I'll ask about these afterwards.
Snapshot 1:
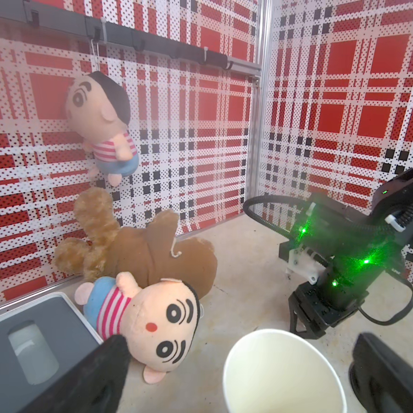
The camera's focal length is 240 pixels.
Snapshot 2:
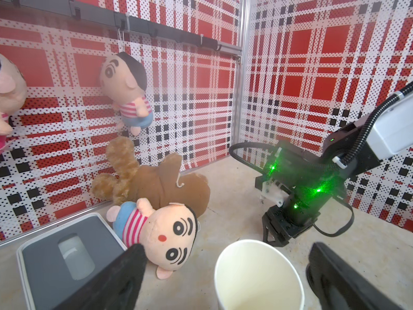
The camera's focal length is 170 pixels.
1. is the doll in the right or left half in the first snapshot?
left
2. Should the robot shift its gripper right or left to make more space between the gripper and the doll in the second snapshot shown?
right
